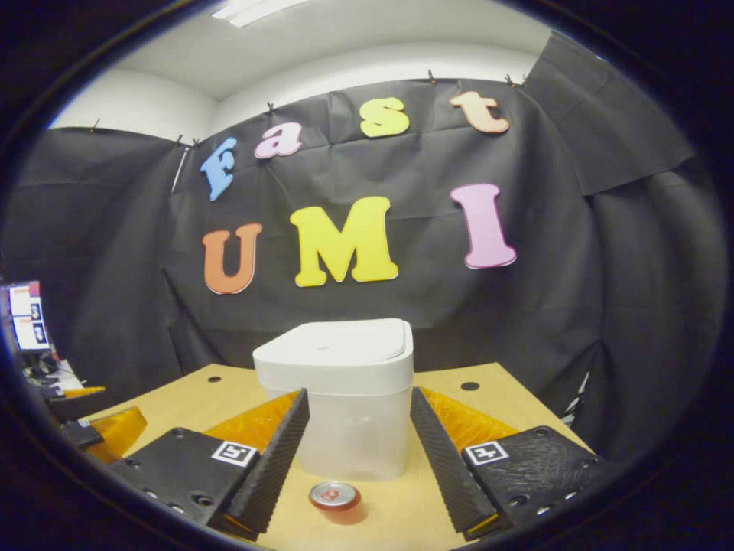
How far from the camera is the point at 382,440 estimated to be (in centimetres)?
24.2

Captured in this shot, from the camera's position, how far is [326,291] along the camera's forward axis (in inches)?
31.73

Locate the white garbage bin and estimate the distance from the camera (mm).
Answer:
(348, 399), 243 mm

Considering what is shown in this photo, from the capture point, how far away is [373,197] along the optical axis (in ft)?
2.554

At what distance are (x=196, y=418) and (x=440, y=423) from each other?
2.246 ft

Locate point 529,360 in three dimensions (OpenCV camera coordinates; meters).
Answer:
(0.555, 0.321, 0.643)

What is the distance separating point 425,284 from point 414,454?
53.7 cm

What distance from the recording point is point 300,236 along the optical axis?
826 mm

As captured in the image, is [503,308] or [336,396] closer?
[336,396]

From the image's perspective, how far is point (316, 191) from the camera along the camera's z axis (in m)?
0.820

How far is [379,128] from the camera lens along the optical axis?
0.779 meters

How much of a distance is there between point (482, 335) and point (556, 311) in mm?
283

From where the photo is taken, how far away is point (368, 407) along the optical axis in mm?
241

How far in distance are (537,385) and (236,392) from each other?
103.0 cm

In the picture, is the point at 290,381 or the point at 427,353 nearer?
the point at 290,381

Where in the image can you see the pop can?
[335, 497]

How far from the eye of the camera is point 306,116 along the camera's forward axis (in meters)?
0.866

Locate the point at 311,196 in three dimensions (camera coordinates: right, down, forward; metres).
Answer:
(-0.199, -0.326, 0.825)

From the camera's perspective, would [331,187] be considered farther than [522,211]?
Yes
